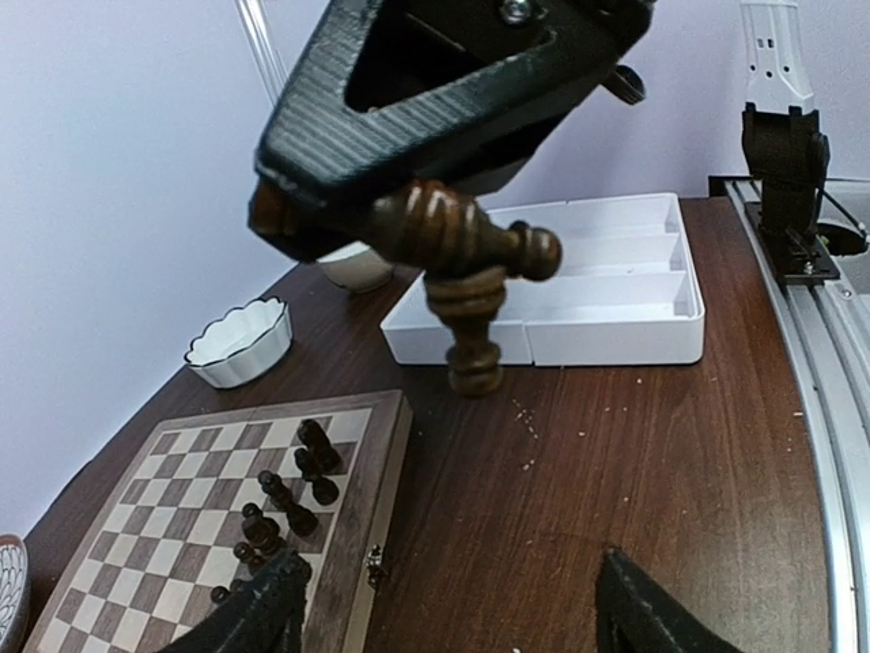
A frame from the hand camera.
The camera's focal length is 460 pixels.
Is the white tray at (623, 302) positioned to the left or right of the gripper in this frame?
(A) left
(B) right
B
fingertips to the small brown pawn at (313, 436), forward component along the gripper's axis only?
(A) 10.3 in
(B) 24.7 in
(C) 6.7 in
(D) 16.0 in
C
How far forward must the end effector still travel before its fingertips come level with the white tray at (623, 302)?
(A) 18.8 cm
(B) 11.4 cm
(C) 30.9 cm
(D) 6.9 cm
C
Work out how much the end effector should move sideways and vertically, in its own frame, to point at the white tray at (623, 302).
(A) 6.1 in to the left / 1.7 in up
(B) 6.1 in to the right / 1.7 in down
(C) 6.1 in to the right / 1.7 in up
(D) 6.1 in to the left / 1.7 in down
B
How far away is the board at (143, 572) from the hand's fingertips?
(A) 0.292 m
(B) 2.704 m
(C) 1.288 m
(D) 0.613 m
A
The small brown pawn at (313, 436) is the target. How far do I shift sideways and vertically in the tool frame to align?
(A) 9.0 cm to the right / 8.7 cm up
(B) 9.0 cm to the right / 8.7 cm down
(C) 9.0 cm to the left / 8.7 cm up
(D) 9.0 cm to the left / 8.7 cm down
D
